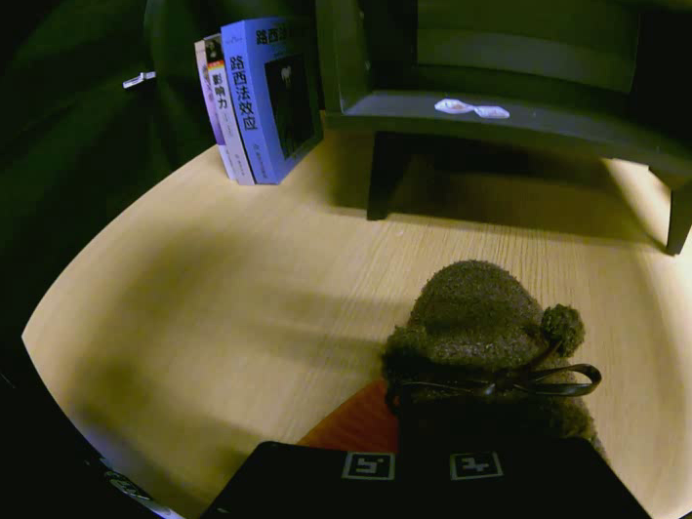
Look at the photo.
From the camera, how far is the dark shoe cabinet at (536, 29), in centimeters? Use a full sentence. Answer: The camera is separated from the dark shoe cabinet at (536, 29) by 26.2cm.
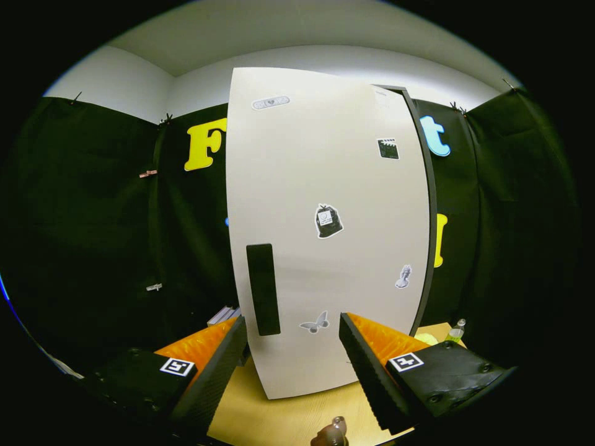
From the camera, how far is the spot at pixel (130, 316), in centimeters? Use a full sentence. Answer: The camera is separated from the spot at pixel (130, 316) by 58.3cm.
